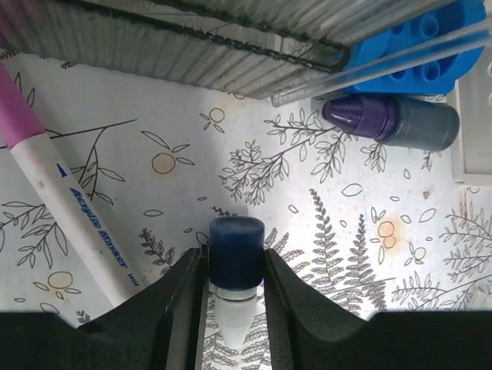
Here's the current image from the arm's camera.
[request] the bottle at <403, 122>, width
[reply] 0.020 m
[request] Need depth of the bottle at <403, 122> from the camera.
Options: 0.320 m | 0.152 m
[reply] 0.152 m
